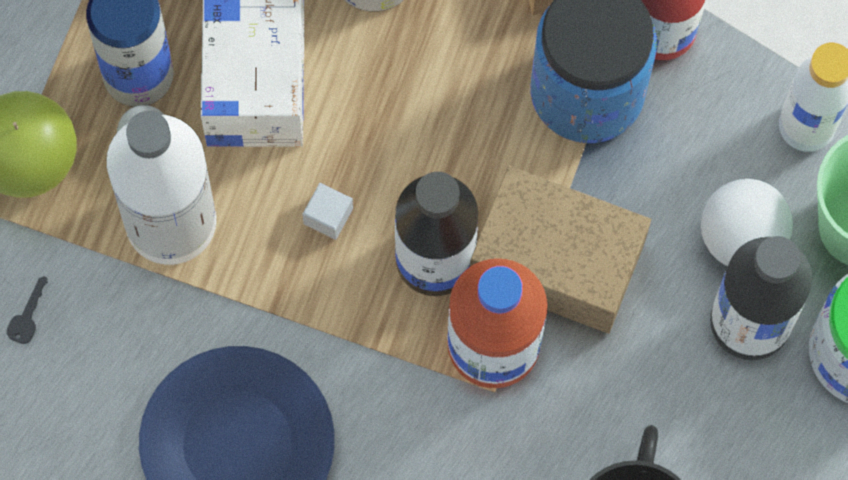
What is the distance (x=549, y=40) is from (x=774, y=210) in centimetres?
20.6

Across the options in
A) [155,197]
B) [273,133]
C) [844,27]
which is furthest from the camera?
[844,27]

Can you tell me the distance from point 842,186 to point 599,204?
7.52 inches

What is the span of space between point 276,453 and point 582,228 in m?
0.275

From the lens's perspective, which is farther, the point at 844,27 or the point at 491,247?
the point at 844,27

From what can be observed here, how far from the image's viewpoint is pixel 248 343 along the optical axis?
2.182 metres

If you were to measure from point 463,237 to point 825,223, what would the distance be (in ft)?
0.875

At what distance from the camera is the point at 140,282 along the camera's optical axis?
219.5cm

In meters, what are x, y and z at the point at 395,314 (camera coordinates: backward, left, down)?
(-2.187, 0.021, 0.055)

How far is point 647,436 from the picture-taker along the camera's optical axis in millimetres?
2070

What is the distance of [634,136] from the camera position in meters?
2.231

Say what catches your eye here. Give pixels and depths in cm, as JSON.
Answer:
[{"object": "can", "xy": [131, 49], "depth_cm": 211.2}, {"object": "block", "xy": [327, 211], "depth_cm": 218.1}]

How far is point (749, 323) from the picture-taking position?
209.2 cm

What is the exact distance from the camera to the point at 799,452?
216.2cm

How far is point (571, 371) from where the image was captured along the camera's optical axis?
2.178 m

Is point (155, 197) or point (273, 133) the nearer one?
point (155, 197)

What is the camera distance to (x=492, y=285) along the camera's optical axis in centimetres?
203.8

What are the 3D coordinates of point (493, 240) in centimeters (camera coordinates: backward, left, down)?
(-214.4, -5.0, 0.0)
